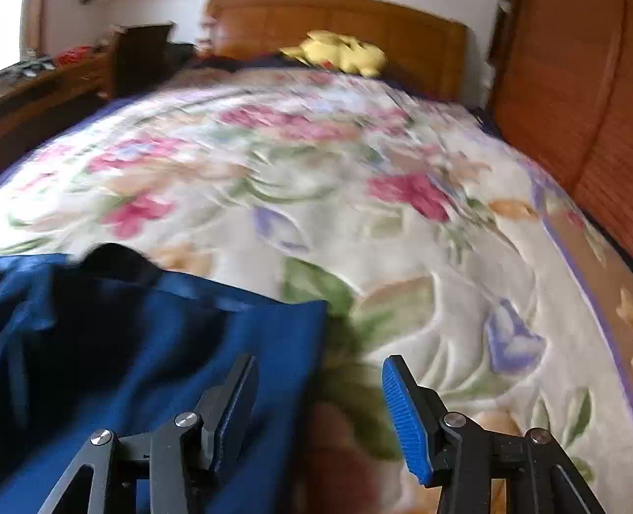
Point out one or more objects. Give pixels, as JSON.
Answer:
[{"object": "bedspread", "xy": [421, 245]}]

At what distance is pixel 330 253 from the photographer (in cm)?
31.3

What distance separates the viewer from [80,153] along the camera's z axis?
1.653 ft

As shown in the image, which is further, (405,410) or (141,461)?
(405,410)

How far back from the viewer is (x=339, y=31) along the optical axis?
1.265m

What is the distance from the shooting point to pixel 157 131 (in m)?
0.584

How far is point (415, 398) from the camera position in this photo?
0.083m

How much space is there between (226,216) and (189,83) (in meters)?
1.088

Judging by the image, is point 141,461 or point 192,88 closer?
point 141,461

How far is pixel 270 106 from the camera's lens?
0.737 m

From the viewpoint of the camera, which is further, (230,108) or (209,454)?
(230,108)

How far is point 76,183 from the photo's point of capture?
16.05 inches

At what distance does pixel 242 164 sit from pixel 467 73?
62.93 inches

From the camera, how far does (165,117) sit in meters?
0.670

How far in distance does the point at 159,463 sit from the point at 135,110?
101.0 centimetres

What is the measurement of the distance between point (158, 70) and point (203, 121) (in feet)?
2.966

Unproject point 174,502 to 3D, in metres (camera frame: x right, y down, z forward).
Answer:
(-0.029, 0.048, 0.042)

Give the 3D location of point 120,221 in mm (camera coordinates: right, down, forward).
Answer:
(-249, -51, 334)
